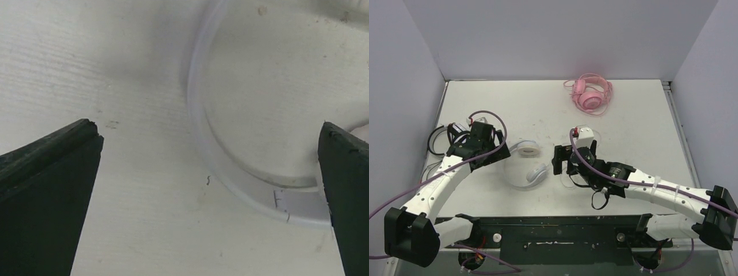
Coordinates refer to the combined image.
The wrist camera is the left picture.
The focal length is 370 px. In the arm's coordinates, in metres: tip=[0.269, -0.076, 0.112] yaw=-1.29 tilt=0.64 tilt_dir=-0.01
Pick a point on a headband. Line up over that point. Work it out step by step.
Headband: at (197, 90)
Going straight down, the gripper lands at: (181, 69)
Gap right in the image ≈ 0.011 m
Gap up in the image ≈ -0.015 m
Image right, in the arm's axes = (cos(yaw), sin(yaw)) = (cos(-1.29), sin(-1.29)) = (0.277, -0.961)
Image up, in the arm's axes = (-sin(yaw), cos(yaw)) = (0.961, 0.277)
Move = gap right × image right + gap up × image up = 0.011 × (0.277, -0.961) + (-0.015) × (0.961, 0.277) = (-0.011, -0.015) m
New position = tip + move = (0.269, -0.076) + (-0.011, -0.015) = (0.258, -0.091) m
Length of the move = √((-0.011)² + (-0.015)²) = 0.019 m
Lined up before moving (within 0.02 m)? 0.019 < 0.02, so yes
